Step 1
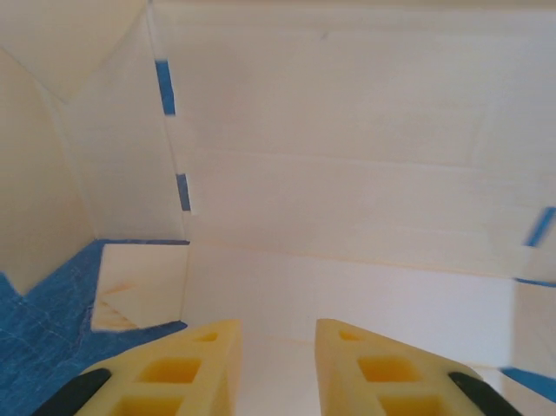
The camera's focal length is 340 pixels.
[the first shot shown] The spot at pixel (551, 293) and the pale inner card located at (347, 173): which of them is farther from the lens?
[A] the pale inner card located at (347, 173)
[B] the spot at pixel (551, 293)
[B]

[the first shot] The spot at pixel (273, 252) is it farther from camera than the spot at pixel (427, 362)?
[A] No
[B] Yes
[B]

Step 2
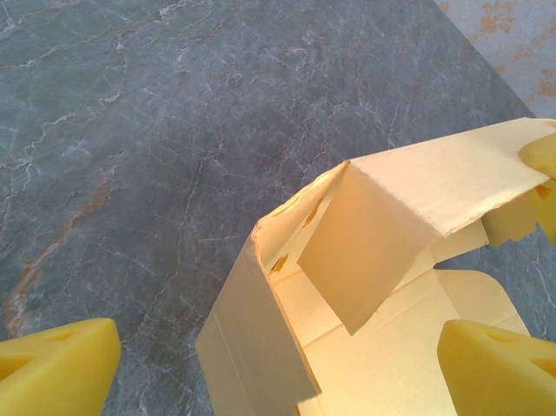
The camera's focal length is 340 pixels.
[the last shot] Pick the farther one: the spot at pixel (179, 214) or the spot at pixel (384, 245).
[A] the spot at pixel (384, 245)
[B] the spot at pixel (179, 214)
[B]

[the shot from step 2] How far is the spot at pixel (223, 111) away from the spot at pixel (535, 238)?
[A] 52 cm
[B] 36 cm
[B]

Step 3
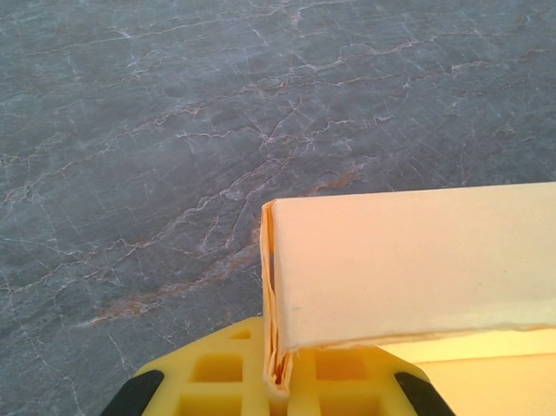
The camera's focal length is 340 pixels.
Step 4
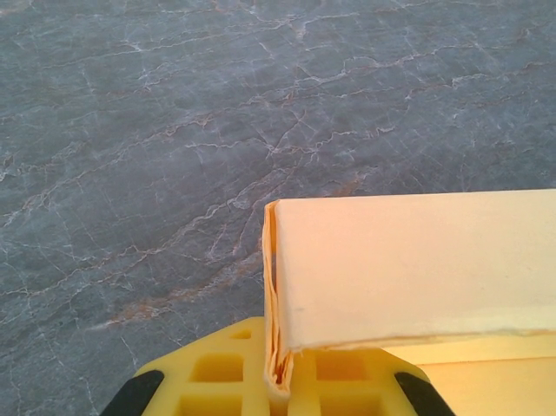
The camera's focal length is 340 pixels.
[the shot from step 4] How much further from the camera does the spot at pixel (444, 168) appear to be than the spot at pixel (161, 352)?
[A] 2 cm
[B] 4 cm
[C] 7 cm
[C]

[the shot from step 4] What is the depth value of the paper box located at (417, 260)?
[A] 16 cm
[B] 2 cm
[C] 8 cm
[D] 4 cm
[C]

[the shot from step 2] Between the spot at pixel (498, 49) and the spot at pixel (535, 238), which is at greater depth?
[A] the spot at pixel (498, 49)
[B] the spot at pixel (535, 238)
[A]

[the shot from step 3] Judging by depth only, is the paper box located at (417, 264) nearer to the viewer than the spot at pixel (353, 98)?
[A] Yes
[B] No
[A]

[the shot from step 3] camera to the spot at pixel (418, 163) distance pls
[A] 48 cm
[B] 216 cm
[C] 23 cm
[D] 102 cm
[C]

